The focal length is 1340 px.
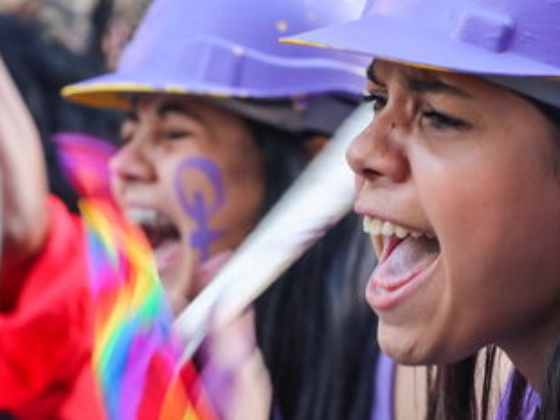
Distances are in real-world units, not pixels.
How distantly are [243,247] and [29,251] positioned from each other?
484 millimetres

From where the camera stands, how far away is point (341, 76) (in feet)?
9.72

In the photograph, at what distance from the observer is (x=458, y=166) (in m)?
1.82

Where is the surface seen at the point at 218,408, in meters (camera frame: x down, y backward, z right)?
(0.34, -2.31, -0.11)

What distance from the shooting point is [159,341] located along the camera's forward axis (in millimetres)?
2418

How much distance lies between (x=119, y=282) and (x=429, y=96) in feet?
3.43

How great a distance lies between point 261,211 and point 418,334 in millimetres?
1116

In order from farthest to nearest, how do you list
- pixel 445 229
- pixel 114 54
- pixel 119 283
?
pixel 114 54 > pixel 119 283 > pixel 445 229

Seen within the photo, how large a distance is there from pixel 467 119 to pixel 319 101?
1161 mm

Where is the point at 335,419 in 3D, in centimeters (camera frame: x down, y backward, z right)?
(42, -270, 11)

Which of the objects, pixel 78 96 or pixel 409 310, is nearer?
pixel 409 310

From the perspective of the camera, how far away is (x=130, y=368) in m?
2.43

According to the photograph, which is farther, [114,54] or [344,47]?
[114,54]

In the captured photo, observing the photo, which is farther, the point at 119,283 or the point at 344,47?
the point at 119,283

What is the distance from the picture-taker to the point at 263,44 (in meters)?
2.95

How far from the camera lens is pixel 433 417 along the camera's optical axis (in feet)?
7.44

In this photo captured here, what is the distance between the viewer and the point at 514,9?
1.78 metres

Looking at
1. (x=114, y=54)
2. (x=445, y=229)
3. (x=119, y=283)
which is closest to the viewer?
(x=445, y=229)

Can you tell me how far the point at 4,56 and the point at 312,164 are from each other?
1149mm

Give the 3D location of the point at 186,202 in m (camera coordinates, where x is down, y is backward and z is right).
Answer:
(-0.02, -2.95, -0.21)

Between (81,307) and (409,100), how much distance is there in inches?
45.0

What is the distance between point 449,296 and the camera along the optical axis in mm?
1856

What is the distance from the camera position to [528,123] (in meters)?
1.80
